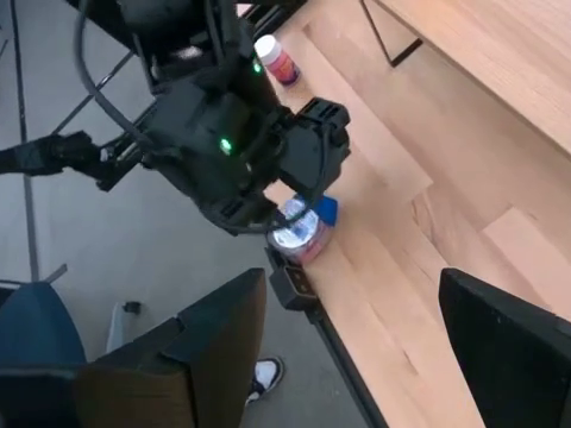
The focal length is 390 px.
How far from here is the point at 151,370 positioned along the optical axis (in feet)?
0.182

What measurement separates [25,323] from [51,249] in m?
1.298

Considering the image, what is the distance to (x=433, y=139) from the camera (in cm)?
45.9

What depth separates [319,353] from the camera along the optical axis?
1316mm

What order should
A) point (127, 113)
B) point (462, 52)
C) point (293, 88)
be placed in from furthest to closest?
1. point (127, 113)
2. point (293, 88)
3. point (462, 52)

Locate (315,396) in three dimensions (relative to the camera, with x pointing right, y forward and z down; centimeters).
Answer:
(10.3, 127.4, 60.8)

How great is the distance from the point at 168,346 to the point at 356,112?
1.665 ft

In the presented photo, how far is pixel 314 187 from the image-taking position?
340mm

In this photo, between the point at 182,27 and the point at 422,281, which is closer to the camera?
the point at 182,27

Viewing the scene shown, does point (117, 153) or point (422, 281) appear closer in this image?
point (422, 281)

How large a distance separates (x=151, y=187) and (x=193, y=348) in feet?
7.025

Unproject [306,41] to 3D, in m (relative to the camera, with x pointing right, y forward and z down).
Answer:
(0.035, 0.629, -0.282)

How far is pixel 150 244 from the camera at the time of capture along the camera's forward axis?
1949 mm

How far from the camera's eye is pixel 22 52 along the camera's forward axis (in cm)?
372.8

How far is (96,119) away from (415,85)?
2580 millimetres

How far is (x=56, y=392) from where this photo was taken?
37mm

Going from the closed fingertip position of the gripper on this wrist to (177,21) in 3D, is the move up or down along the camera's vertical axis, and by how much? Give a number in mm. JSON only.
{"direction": "up", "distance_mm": 153}

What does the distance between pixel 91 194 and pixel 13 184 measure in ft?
3.355

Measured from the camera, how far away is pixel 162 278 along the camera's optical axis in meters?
1.830

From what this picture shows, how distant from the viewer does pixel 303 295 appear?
44.5 centimetres

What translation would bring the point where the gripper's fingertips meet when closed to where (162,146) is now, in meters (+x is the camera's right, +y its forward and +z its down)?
(-0.107, 0.175, -0.067)

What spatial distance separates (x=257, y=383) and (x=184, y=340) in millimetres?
1409

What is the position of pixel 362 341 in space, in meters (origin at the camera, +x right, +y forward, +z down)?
(0.088, 0.431, 0.145)

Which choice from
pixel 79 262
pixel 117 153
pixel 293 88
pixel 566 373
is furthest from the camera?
pixel 79 262

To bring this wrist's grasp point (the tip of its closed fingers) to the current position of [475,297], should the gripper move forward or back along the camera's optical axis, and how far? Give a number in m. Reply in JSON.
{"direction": "back", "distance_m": 0.024}

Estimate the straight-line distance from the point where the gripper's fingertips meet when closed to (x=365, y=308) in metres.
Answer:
0.353

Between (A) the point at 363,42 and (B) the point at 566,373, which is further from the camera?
(A) the point at 363,42
